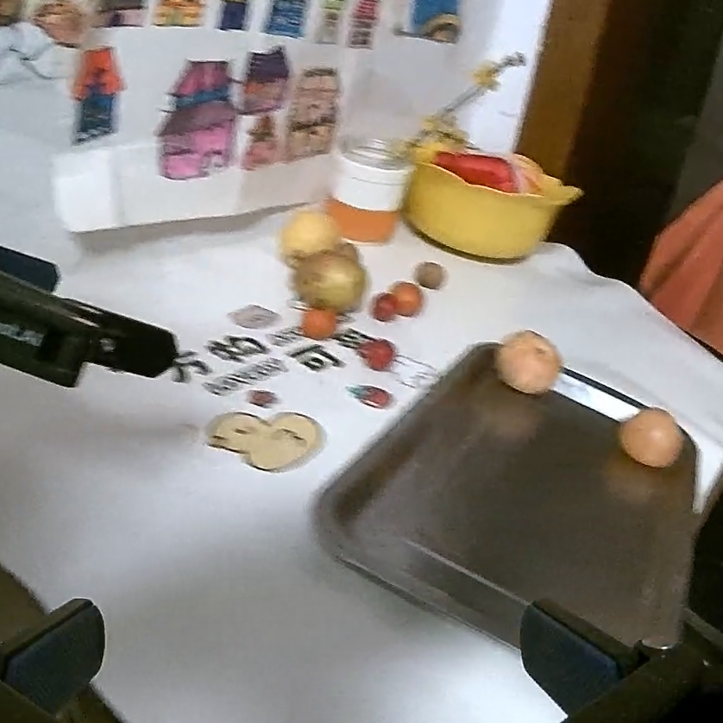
Query: How wide should I open the fingers to get around the round brown fruit at x=527, y=359? Measure in centimeters. No need to be exact. Don't use digits.
Result: five centimetres
Query: Give an estimate of the distance between the round brown fruit at x=527, y=359 and the metal tray at x=499, y=499. Measure in centimeters. No need to be exact. Don't use digits.
Result: fourteen centimetres
Query: please estimate depth for the metal tray at x=499, y=499
Measure in centimeters. No need to be exact. Don't use digits.
Result: thirty-nine centimetres
